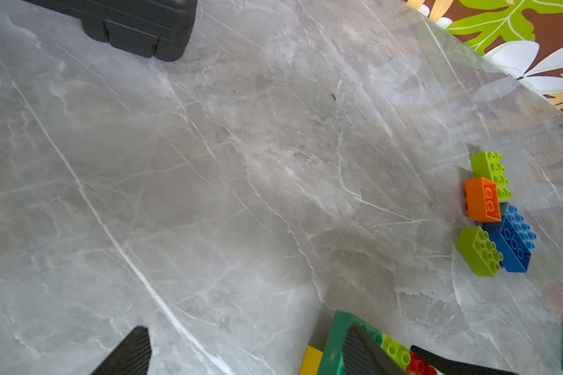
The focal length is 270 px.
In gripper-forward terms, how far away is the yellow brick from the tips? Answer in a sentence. In the pointing direction, the distance still to close between the jaws and the yellow brick is 64 millimetres.
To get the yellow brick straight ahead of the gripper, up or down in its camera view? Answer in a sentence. In the gripper's camera frame, the direction toward the yellow brick is down.
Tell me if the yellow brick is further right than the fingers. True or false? true
